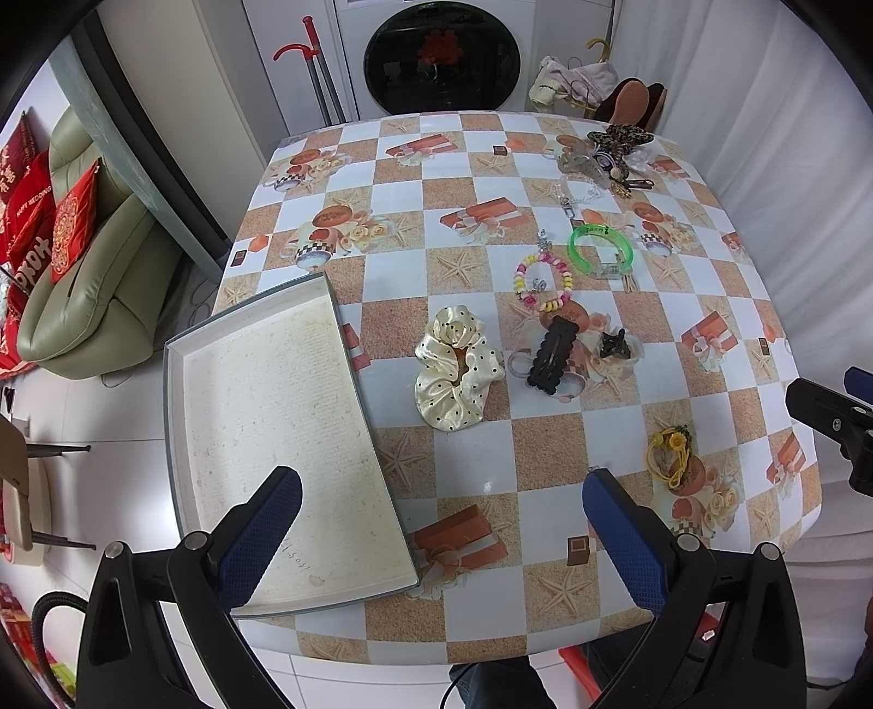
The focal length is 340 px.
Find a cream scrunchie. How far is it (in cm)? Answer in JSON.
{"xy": [456, 371], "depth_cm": 27.6}
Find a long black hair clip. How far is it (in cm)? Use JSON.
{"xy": [552, 356], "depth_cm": 29.4}
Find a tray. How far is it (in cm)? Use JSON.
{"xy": [174, 415], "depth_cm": 26.9}
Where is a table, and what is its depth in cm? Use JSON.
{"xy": [551, 617], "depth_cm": 21.5}
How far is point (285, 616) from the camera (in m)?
0.218
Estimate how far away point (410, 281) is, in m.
0.334
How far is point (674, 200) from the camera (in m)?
0.381
